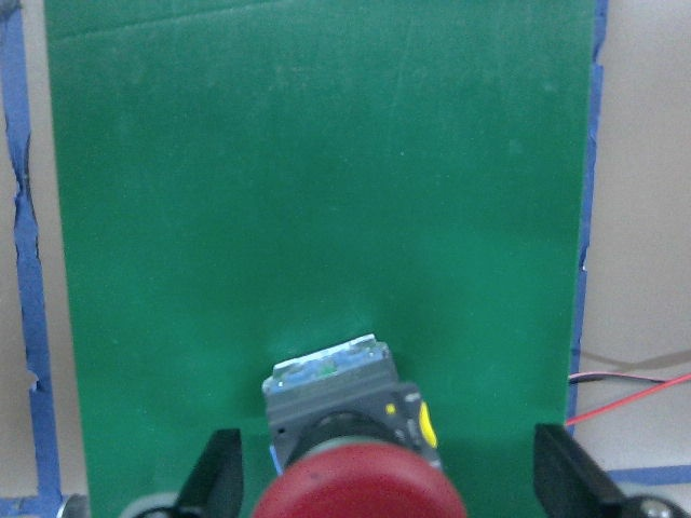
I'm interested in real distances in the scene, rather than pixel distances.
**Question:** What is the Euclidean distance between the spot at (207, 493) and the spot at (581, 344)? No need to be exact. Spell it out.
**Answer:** Nineteen centimetres.

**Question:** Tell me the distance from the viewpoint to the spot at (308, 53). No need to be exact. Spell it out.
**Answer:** Fourteen centimetres.

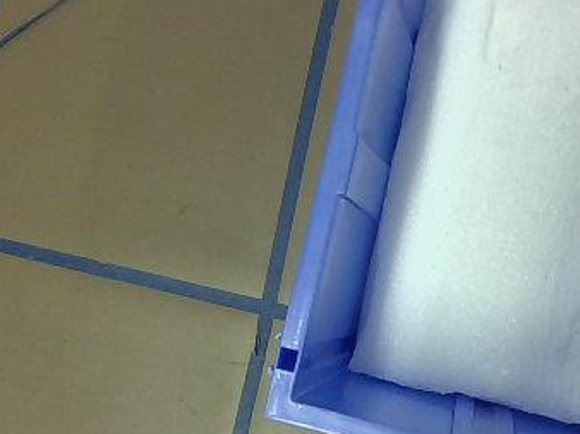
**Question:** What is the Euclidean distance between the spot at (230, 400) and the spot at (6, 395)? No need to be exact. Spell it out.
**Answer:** Sixteen centimetres.

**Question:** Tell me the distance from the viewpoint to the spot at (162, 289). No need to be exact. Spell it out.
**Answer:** Fifty-three centimetres.

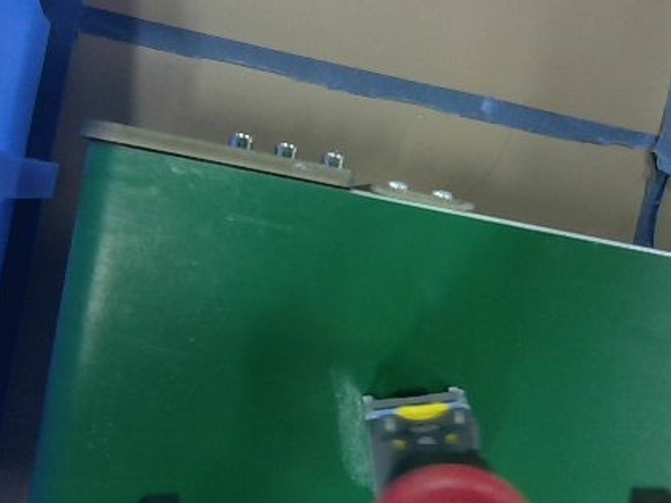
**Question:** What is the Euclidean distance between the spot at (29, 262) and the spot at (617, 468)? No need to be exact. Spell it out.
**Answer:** Twenty-two centimetres.

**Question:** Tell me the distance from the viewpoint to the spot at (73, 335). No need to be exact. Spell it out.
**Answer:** Twenty-two centimetres.

